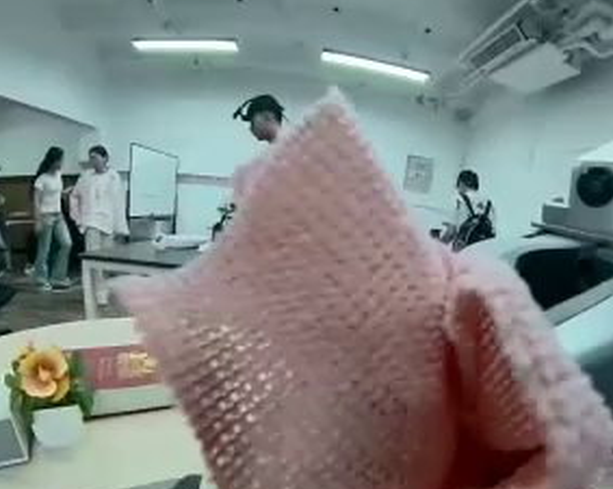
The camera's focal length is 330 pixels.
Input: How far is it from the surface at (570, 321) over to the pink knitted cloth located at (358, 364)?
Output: Close to 0.08 m.
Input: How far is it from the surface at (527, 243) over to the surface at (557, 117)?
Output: Close to 3.82 m.
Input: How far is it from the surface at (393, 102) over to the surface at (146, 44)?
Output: Close to 3.29 m.
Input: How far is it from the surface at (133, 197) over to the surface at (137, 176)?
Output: Close to 0.28 m.
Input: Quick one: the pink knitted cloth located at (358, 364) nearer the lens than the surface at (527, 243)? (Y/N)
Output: Y.
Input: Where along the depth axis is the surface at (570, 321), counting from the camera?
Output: 0.08 m, roughly.
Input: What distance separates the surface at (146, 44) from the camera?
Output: Around 3.48 m.
